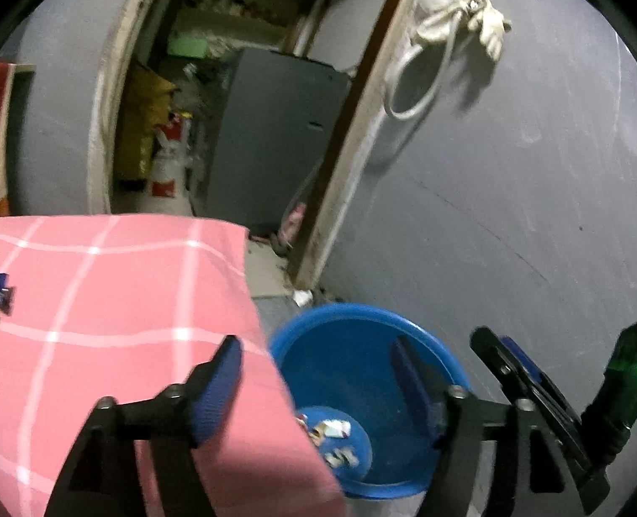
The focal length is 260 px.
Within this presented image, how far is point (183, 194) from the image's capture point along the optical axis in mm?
1360

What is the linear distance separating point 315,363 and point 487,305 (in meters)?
0.434

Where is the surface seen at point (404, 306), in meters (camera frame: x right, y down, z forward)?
(0.260, 0.143, 0.737)

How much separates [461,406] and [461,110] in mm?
741

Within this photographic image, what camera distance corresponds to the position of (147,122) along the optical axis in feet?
3.355

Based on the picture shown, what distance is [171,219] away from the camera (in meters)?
0.246

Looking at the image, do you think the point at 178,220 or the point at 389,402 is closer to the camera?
the point at 178,220

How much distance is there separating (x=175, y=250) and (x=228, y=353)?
0.133 metres

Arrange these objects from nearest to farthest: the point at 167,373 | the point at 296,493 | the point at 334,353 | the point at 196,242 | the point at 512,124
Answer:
the point at 296,493 → the point at 167,373 → the point at 196,242 → the point at 334,353 → the point at 512,124

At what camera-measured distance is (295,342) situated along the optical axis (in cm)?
30.4

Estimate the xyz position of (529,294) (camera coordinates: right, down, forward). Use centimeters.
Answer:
(46.5, 7.0, 42.1)

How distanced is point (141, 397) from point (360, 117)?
80.6 cm

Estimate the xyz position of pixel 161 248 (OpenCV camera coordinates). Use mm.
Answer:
(-138, -11, 197)

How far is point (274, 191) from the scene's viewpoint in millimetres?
1091

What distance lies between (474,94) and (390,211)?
45.5 centimetres

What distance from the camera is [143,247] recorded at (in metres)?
0.194

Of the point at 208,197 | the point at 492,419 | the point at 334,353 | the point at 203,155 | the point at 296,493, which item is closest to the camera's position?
the point at 492,419

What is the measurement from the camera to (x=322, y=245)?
90.8 centimetres

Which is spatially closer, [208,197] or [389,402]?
[389,402]

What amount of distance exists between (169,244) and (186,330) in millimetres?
105

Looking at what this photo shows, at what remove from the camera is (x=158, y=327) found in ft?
0.430

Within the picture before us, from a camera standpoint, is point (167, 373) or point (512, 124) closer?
point (167, 373)

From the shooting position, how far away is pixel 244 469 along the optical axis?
0.085m
